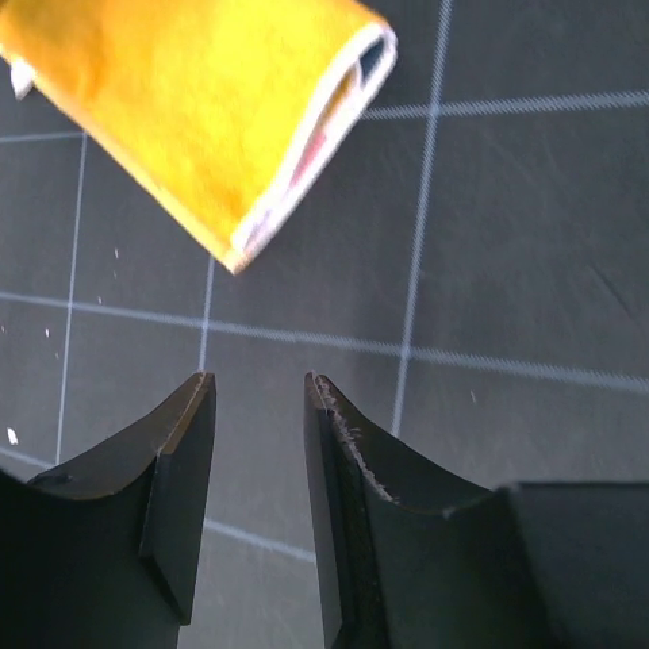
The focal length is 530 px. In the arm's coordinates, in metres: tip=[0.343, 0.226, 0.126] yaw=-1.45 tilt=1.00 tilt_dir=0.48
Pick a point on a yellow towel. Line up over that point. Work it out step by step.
Yellow towel: at (225, 102)
Spot straight below the gripper: (374, 371)
Offset right in the image ~ -0.066 m
Offset up in the image ~ 0.130 m
Image right, in the arm's axes = (cos(yaw), sin(yaw)) = (cos(-1.45), sin(-1.45)) = (0.121, -0.993)
Image up, in the arm's axes = (-sin(yaw), cos(yaw)) = (0.993, 0.121)
Move = offset right * image right + offset up * image up = -0.066 * (0.121, -0.993) + 0.130 * (0.993, 0.121) = (0.121, 0.081) m
New position = tip + move = (0.343, 0.226) + (0.121, 0.081) = (0.464, 0.307) m
Length of the move = sqrt(0.121**2 + 0.081**2) = 0.146 m
Already lined up (within 0.02 m)? 0.146 >= 0.02, so no
